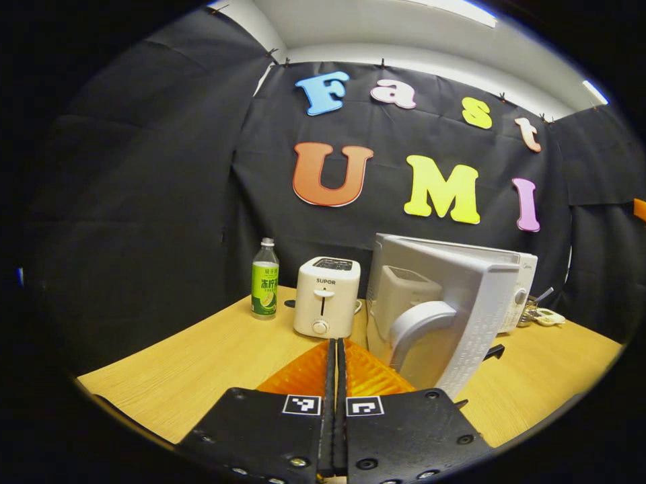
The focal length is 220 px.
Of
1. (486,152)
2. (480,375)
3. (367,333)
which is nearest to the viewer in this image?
(480,375)

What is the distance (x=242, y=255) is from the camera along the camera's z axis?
2.674 feet

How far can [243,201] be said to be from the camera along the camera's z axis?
79.8 cm

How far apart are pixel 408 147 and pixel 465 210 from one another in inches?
15.26

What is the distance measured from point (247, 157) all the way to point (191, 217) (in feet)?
1.171

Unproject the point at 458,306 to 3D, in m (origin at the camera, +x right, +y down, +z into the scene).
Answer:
(0.074, 0.040, 0.096)

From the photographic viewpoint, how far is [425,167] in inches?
30.08

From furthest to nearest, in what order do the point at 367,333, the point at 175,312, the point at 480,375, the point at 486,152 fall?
the point at 486,152, the point at 175,312, the point at 367,333, the point at 480,375

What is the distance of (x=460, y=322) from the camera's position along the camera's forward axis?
0.292 ft

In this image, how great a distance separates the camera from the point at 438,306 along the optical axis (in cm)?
10.7

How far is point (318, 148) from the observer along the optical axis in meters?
0.789

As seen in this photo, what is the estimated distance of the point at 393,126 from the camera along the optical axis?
0.773m

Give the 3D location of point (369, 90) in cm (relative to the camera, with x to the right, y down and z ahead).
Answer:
(19.7, -83.7, 77.4)

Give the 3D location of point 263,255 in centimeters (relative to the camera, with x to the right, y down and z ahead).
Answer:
(-12.2, 3.0, 42.7)

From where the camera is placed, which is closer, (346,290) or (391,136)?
(346,290)

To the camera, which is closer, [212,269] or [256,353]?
[256,353]

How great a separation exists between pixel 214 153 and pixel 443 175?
36.27 inches

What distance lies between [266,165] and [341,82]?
2.069 ft

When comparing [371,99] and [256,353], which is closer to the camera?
[256,353]

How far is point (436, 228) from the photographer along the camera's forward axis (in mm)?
769

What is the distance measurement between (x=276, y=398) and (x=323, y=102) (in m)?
1.084

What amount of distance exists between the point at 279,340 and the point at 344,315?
13.4cm

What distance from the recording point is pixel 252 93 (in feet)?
2.408
